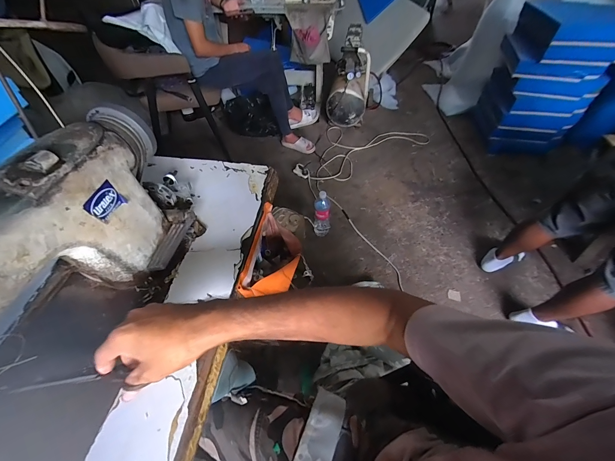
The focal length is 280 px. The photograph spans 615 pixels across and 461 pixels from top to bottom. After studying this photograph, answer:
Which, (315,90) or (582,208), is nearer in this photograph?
(582,208)

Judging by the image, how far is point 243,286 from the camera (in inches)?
18.08

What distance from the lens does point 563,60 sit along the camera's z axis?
1.480 m

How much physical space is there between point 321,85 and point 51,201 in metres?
2.217

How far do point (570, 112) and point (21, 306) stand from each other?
8.262 ft

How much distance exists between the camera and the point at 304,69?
2112 mm

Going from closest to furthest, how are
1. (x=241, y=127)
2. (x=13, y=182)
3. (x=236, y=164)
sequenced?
(x=13, y=182) < (x=236, y=164) < (x=241, y=127)

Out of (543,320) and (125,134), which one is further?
(543,320)

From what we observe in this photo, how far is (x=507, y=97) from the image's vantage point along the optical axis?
1.666 metres

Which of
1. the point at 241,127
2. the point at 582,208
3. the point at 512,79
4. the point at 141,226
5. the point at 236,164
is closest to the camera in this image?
the point at 141,226

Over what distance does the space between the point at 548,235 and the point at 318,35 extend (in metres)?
1.542

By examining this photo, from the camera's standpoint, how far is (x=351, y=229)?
58.14 inches

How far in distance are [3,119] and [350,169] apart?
5.018ft

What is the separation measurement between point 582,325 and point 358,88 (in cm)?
173.0

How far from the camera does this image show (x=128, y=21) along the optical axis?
1.337 meters

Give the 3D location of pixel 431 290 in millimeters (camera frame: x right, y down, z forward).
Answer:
(557, 271, 1246)

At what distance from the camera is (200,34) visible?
4.477 feet

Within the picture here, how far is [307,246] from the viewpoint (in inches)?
53.01

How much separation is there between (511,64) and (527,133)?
0.430 meters

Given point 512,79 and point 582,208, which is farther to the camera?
point 512,79

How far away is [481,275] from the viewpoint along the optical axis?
4.248 ft

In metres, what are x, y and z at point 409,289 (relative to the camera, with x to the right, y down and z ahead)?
(0.471, 0.275, 1.281)

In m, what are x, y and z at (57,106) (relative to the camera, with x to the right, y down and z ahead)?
(-1.791, -0.888, 1.978)
